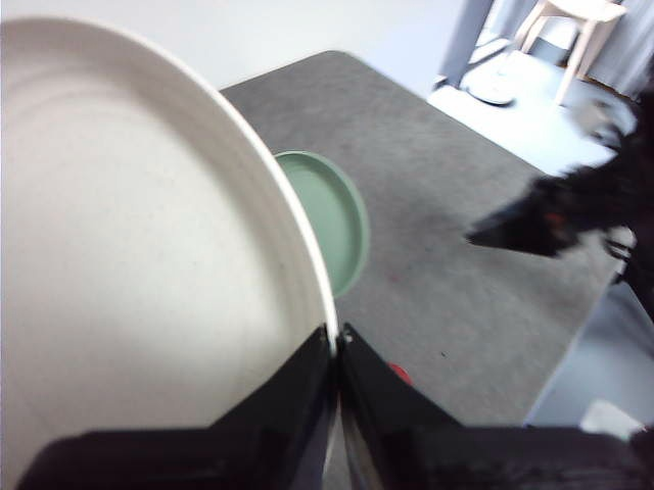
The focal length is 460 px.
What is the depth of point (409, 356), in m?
0.62
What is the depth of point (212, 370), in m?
0.16
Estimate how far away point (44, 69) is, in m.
0.15
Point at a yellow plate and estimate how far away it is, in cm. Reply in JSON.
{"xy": [132, 234], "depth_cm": 16.1}
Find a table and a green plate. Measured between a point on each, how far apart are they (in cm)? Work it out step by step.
Table: at (460, 286), depth ~ 71.0 cm
Green plate: at (332, 219), depth ~ 58.2 cm
Gap in the image plane ~ 21.6 cm
Depth gap = 71.0 - 58.2 = 12.8 cm
Distance = sqrt(gap in the image plane**2 + depth gap**2) = sqrt(21.6**2 + 12.8**2) = 25.1 cm
